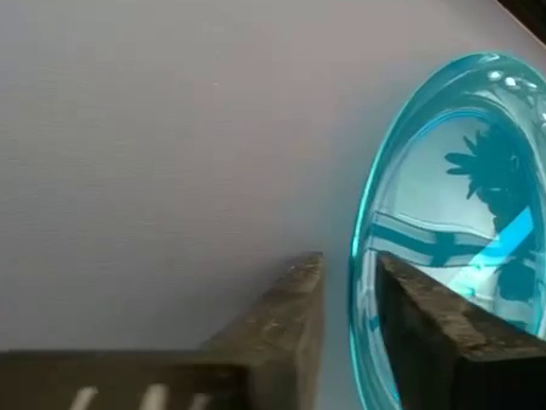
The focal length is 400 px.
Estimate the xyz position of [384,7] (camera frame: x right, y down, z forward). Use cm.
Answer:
(3.6, -6.4, 12.5)

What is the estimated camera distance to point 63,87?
81 mm

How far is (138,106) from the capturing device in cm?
8.8

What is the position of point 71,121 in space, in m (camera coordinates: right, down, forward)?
(-0.039, -0.016, 0.081)

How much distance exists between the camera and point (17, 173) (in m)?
0.077

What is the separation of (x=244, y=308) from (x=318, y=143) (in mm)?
49

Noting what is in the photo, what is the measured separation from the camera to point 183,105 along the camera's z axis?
0.092m

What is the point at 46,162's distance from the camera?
7.9 centimetres

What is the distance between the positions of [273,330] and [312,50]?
0.080 m

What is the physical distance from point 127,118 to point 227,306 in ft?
0.159

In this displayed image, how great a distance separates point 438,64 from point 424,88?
0.017m

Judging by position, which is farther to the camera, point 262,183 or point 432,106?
point 432,106

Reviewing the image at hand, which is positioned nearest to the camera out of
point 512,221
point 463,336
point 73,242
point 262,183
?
point 463,336

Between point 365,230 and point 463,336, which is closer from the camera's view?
point 463,336

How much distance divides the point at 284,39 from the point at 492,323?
0.085m

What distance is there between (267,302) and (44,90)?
5.8cm

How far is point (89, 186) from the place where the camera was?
0.083 m

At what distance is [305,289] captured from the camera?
0.081 meters

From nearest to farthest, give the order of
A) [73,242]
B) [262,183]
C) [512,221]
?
[73,242] < [262,183] < [512,221]

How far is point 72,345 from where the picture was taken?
81mm

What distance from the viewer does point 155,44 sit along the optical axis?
0.293 ft

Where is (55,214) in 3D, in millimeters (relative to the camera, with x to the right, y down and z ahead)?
(-41, 2, 80)
